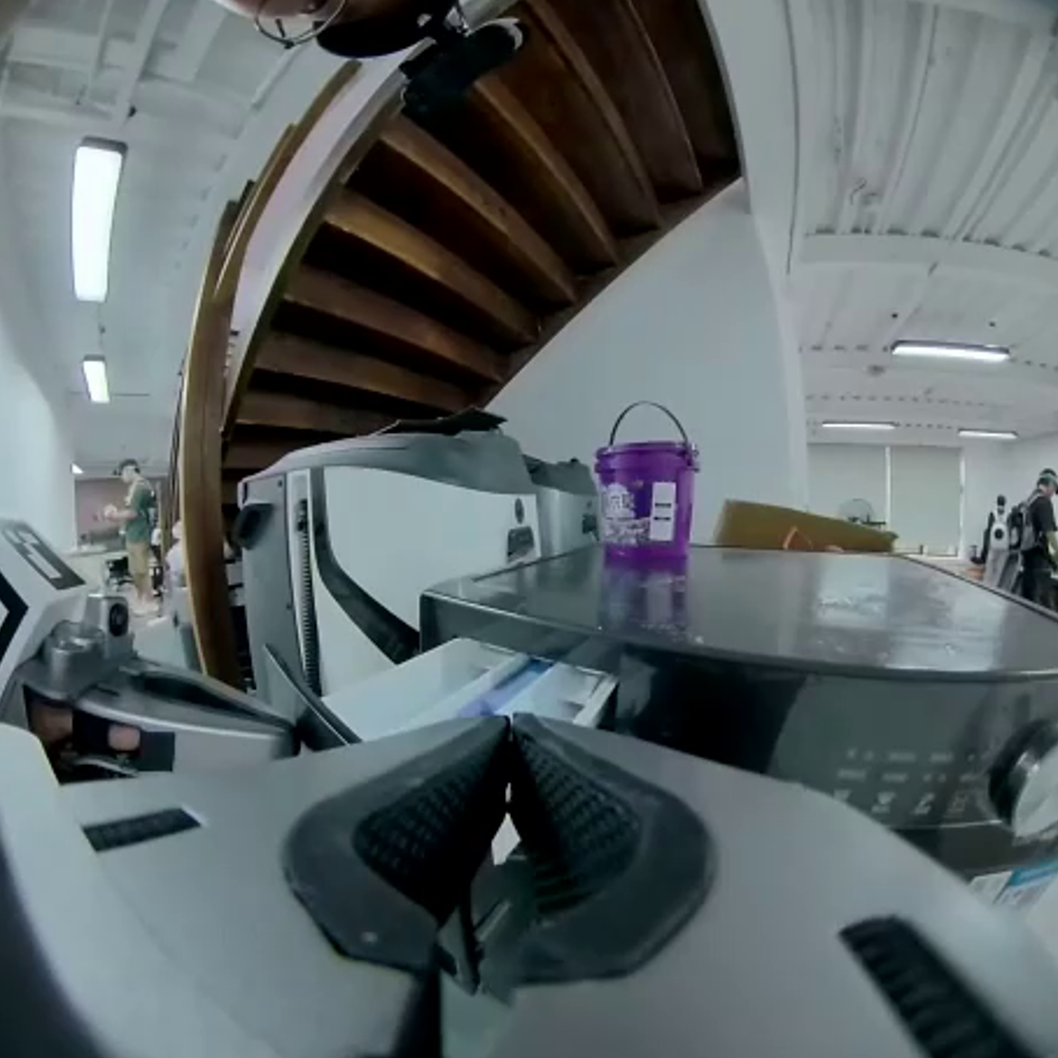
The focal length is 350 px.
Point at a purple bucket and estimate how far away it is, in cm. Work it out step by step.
Location: (646, 488)
Opposite edges: (600, 482), (693, 482)
Apparent span = 693 - 600 = 93 px
Actual span ~ 14.1 cm
Depth = focal length * actual span / apparent span = 350 * 14.1 / 93 = 53.1 cm
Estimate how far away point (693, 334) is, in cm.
134.7
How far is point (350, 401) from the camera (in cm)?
154.4
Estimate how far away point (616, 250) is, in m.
1.346
